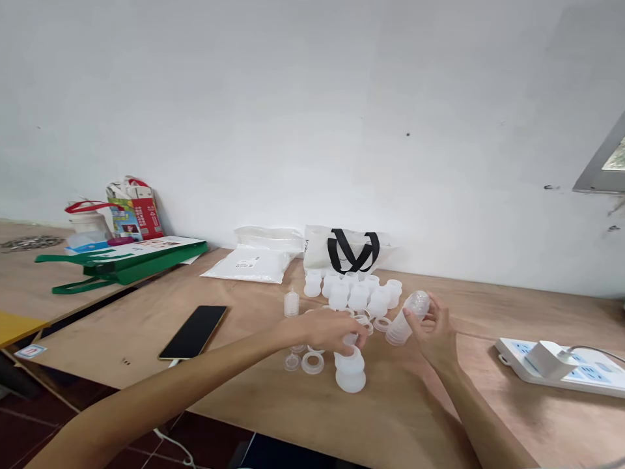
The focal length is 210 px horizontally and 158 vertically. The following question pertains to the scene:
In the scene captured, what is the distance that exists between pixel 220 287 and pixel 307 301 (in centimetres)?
28.1

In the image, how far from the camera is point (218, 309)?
540 mm

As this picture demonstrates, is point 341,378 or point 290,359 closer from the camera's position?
point 341,378

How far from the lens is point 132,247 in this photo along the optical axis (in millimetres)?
736

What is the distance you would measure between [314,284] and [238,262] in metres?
0.308

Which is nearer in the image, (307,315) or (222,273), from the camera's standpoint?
(307,315)

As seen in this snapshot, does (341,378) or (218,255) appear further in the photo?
(218,255)

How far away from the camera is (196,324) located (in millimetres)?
489

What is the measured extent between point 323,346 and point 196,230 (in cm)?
85.9

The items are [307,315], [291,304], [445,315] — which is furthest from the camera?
[291,304]

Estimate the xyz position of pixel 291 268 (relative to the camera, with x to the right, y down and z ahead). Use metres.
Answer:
(-0.077, 0.170, 0.784)

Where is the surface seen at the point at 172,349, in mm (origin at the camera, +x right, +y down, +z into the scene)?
(-288, 315, 426)

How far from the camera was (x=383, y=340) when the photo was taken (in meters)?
0.470

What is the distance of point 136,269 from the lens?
0.662m

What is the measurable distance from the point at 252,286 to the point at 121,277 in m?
0.392

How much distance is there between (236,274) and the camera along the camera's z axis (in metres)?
0.685

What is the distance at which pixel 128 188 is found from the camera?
32.07 inches

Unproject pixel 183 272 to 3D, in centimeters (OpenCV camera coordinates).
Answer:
(-45.4, 17.8, 73.1)

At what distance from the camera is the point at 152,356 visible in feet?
1.359

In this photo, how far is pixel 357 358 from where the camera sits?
33.8 cm

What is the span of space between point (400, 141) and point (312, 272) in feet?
1.854

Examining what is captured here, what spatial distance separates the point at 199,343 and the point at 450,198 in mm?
832

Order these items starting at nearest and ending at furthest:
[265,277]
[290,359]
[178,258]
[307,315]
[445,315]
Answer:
[307,315] → [445,315] → [290,359] → [265,277] → [178,258]
